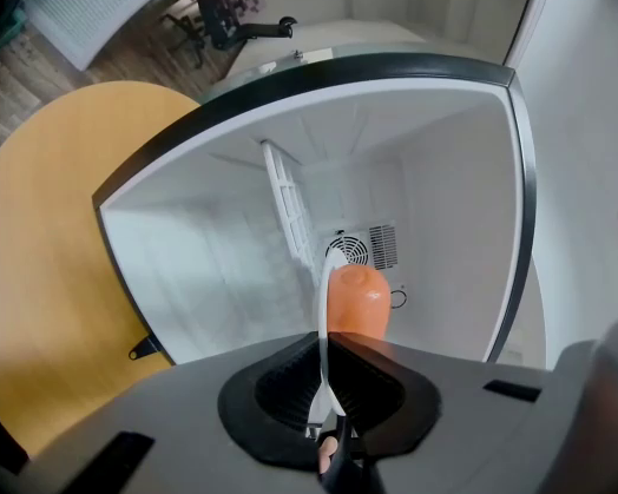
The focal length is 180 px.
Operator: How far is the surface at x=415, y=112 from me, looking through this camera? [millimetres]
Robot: 112 millimetres
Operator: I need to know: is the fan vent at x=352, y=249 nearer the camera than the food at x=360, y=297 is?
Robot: Nope
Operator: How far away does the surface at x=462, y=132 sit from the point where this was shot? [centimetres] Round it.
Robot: 11 centimetres
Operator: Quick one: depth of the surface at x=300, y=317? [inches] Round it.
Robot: 15 inches
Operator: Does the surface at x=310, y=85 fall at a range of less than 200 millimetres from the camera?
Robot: Yep
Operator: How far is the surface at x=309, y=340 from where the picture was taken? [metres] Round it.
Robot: 0.10 metres
